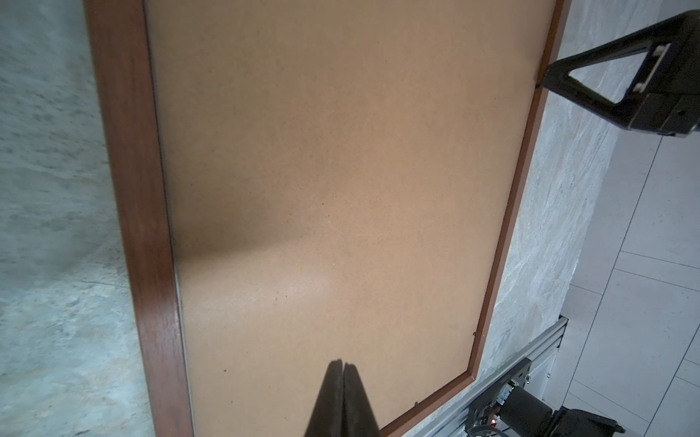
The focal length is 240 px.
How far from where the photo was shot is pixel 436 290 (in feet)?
0.767

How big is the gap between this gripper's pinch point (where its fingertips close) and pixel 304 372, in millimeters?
89

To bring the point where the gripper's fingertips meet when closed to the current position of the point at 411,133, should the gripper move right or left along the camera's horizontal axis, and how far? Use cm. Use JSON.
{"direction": "right", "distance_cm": 5.0}

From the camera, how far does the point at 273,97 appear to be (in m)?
0.115

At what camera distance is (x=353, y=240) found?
6.36 inches

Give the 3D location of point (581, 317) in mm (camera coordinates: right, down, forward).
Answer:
(561, 189, 563)

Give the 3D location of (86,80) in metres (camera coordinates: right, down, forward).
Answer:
(-0.089, -0.050, 0.086)

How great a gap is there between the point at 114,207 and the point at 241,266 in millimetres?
56

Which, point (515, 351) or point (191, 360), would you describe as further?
point (515, 351)

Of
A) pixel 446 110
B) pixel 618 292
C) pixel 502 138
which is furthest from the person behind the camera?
pixel 618 292

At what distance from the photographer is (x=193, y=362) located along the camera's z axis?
0.416 ft

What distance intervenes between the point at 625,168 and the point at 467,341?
510mm

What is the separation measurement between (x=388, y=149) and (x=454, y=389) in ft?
0.988

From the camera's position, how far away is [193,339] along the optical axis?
12.4 cm

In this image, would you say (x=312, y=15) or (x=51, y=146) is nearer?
(x=51, y=146)

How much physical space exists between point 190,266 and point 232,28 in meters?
0.098

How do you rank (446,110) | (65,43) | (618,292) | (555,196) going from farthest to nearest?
(618,292) > (555,196) > (446,110) > (65,43)

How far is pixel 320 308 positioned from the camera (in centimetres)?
16.1

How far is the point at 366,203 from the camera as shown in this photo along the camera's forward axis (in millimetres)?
160

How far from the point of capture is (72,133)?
0.088m

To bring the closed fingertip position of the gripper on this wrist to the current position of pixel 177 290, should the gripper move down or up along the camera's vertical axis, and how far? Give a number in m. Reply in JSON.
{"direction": "up", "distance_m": 0.025}

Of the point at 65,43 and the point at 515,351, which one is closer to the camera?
the point at 65,43

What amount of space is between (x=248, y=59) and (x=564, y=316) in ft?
2.628

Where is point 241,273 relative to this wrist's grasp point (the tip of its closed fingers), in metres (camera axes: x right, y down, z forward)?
(-0.051, -0.030, 0.034)

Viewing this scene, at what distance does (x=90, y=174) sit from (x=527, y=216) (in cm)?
42.3

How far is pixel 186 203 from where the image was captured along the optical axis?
107 millimetres

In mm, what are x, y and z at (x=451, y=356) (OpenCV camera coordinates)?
(134, 141, 291)
